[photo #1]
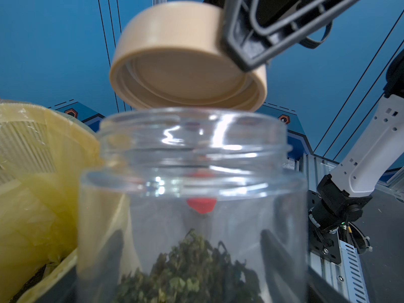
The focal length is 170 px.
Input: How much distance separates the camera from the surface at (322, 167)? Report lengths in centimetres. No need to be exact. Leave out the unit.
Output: 67
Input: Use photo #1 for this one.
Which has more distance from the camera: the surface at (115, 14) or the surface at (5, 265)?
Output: surface at (115, 14)
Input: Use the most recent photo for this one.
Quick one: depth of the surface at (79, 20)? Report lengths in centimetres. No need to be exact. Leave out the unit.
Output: 46
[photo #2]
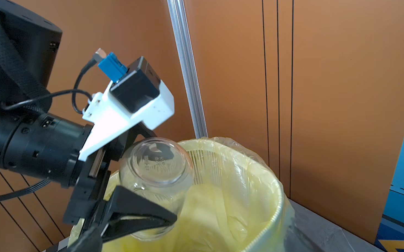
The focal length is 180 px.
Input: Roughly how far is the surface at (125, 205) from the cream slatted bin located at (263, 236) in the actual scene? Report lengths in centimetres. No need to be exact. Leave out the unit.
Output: 14
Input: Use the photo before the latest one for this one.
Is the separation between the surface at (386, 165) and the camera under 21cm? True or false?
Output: false
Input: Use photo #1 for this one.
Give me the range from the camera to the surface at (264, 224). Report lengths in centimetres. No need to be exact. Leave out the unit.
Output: 5
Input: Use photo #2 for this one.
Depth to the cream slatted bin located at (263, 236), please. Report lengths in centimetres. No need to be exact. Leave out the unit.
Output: 19
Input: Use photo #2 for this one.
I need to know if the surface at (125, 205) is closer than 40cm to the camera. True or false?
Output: true
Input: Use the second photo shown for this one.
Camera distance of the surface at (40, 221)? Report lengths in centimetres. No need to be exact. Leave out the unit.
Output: 56
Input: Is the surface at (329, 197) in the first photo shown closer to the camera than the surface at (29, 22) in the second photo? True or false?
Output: false
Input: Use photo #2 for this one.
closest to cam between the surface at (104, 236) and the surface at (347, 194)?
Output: surface at (104, 236)
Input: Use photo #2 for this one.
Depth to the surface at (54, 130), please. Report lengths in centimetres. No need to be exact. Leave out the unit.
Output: 16
